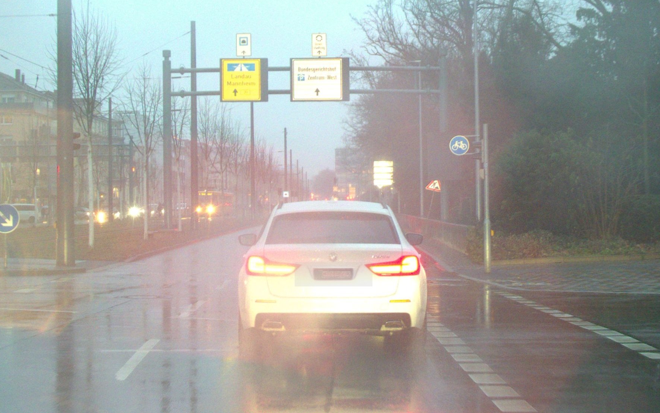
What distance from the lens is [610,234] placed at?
36.4m

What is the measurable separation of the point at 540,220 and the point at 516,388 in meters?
24.7

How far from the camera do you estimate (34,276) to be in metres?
26.3

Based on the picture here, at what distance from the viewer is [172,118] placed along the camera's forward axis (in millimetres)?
50598

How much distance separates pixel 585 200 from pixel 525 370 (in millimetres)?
24690

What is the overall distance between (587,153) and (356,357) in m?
24.7

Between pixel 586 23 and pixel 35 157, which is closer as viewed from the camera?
pixel 35 157

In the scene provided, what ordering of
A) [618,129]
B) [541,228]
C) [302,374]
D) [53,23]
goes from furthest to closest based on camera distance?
[618,129] > [541,228] > [53,23] > [302,374]

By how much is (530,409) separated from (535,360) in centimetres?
236

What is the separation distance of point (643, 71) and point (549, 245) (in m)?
13.3

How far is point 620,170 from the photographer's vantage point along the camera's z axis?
37.2 m

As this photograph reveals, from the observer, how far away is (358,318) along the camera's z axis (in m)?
11.3

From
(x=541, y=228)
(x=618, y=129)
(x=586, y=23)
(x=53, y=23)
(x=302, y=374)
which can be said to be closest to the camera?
(x=302, y=374)

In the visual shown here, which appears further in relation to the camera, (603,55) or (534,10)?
(603,55)

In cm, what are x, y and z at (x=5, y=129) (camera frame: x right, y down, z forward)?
(-777, -184, 3064)

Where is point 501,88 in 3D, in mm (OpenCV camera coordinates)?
(5466, -3720, 40860)

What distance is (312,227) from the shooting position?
37.5 feet

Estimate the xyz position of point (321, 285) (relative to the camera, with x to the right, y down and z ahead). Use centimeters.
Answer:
(-8, 70, 1142)

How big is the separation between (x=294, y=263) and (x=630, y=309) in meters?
24.7

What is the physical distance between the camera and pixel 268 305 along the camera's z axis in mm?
11415

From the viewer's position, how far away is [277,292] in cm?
1139

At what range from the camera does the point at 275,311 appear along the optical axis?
1135cm
